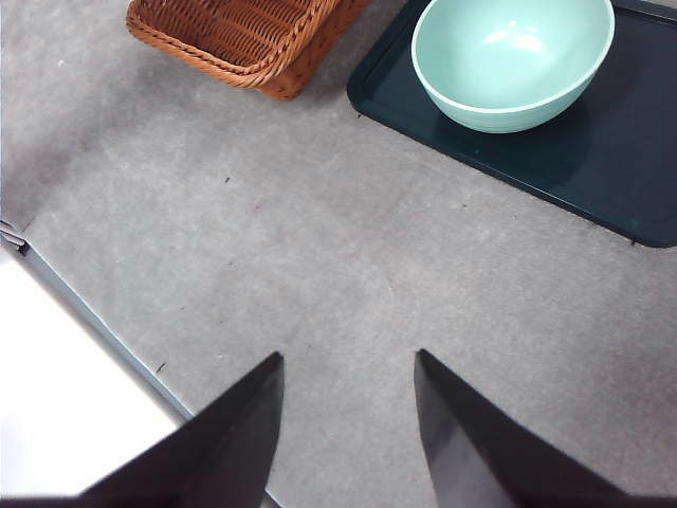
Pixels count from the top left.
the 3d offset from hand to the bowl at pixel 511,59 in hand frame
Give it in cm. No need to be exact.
12 to the right; 8 up; 27 forward

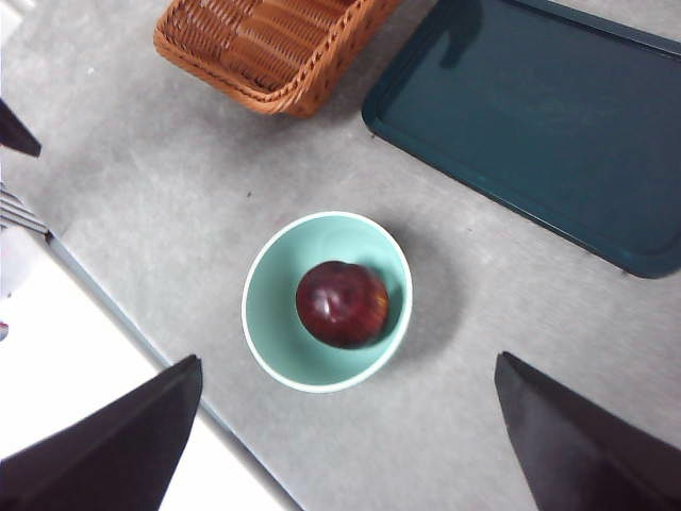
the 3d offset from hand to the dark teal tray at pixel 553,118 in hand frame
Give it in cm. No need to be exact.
15 to the right; 4 up; 26 forward

